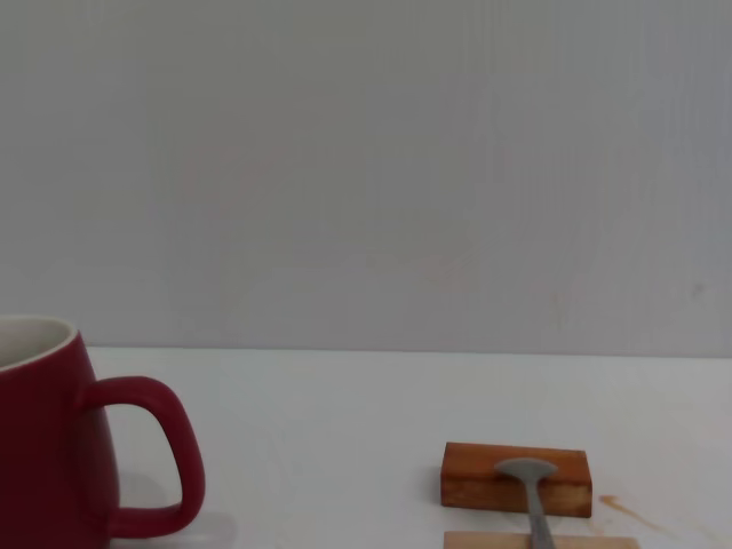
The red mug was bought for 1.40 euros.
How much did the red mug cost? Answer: 1.40 euros
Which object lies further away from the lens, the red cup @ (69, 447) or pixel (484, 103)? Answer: Out of the red cup @ (69, 447) and pixel (484, 103), the one further from the camera is pixel (484, 103).
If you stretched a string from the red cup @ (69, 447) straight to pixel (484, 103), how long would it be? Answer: The actual distance between the red cup @ (69, 447) and pixel (484, 103) is close to 298 millimeters.
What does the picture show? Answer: A red mug at the left and a spoon-like metal utensil resting on a small brown block sit on a white surface in front of a plain pale wall.
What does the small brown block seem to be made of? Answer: Wood
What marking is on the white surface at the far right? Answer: A brownish streak
